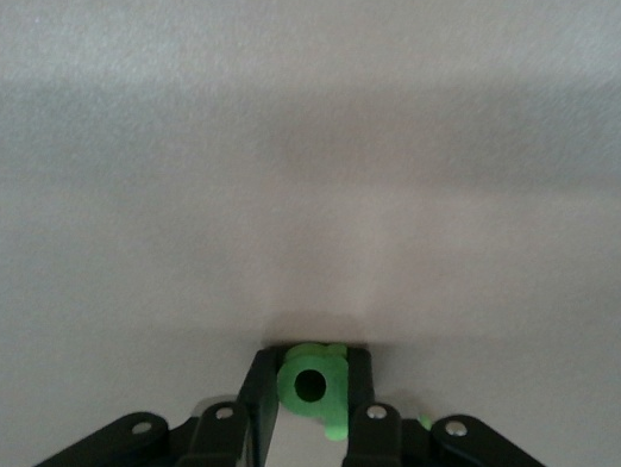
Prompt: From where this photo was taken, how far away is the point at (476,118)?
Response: Roughly 0.131 meters.

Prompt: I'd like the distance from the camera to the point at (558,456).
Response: I'd say 0.159 meters.

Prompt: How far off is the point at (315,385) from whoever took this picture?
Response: About 0.157 meters from the camera.

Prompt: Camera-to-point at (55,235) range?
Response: Close to 0.157 meters.

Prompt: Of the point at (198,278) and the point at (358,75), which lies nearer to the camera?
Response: Going with the point at (358,75).

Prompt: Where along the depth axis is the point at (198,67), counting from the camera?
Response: Depth: 0.136 meters.

